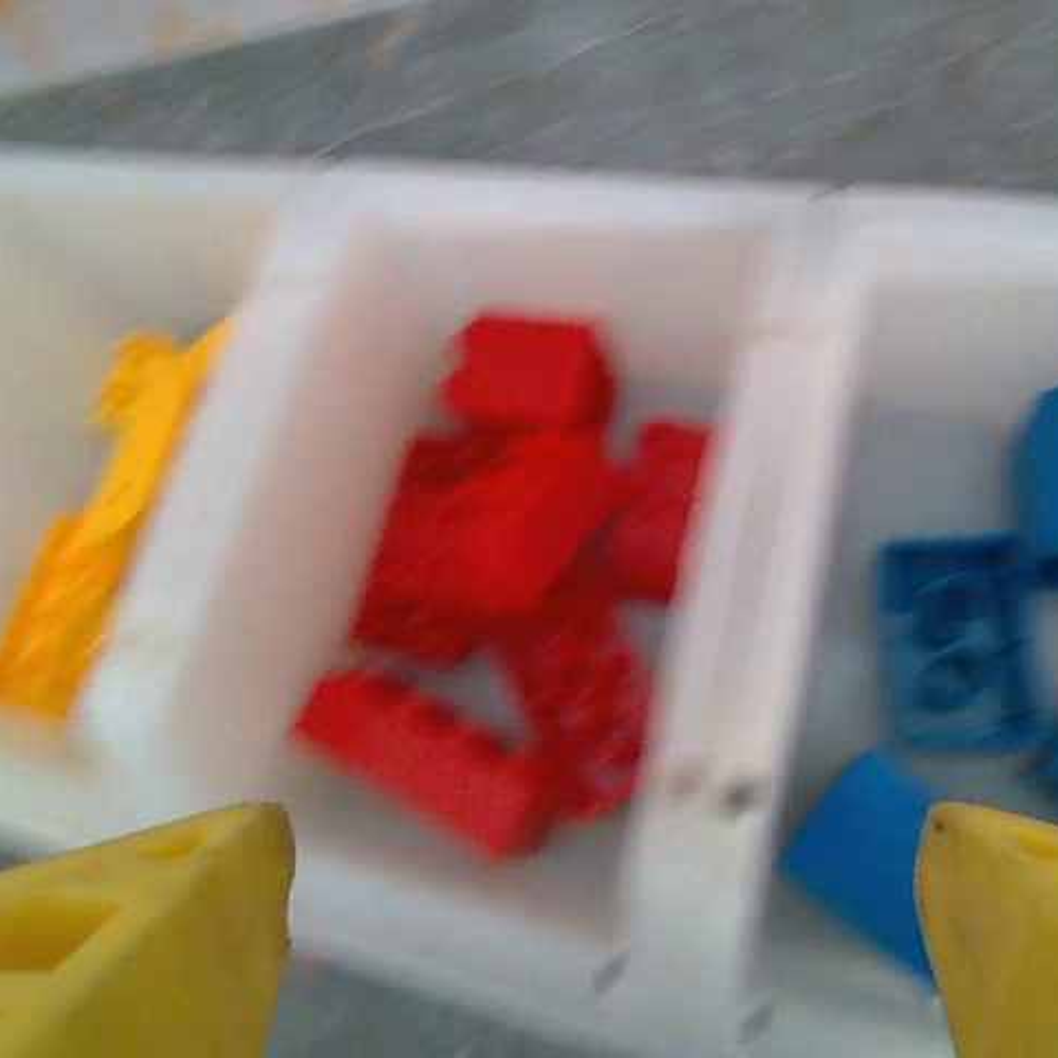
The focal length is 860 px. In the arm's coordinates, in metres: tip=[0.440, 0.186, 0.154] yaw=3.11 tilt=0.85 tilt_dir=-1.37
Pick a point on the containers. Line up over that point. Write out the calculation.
Containers: pixel (739, 574)
Spot straight below the gripper: (688, 846)
Gap right in the picture: about 0.012 m
Gap up in the picture: about 0.047 m
Picture right, in the arm's axes = (cos(yaw), sin(yaw)) = (cos(3.11), sin(3.11)) = (-1.000, 0.032)
Picture up, in the arm's axes = (-sin(yaw), cos(yaw)) = (-0.032, -1.000)
Move = gap right * picture right + gap up * picture up = 0.012 * (-1.000, 0.032) + 0.047 * (-0.032, -1.000) = (-0.014, -0.047) m
Goal = tip + move = (0.440, 0.186) + (-0.014, -0.047) = (0.426, 0.139) m
Length of the move = sqrt((-0.014)^2 + (-0.047)^2) = 0.049 m
Lined up to begin with (within 0.02 m)? 0.049 >= 0.02, so no
